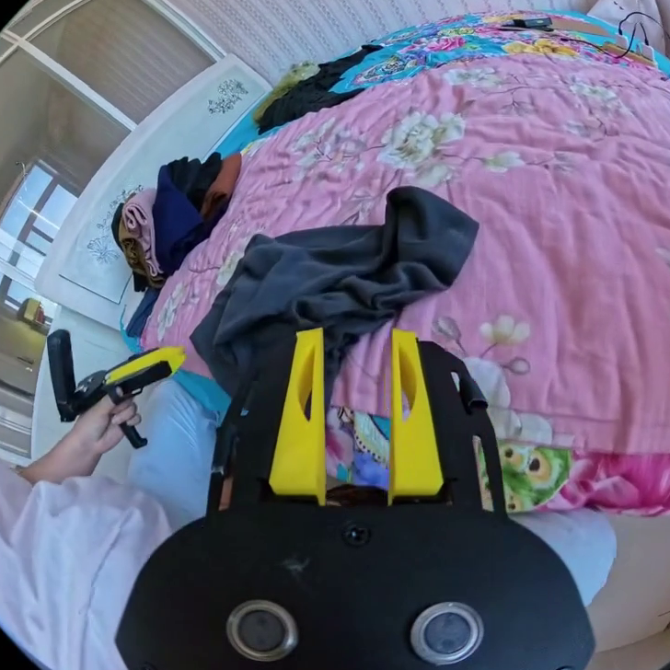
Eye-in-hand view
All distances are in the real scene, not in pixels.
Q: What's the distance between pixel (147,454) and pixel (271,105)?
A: 1242mm
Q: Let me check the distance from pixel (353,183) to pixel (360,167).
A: 40mm
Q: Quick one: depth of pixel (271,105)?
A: 810mm
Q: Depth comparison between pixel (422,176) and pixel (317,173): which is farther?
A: pixel (317,173)
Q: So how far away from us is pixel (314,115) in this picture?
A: 580mm
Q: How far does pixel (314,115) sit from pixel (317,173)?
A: 358mm
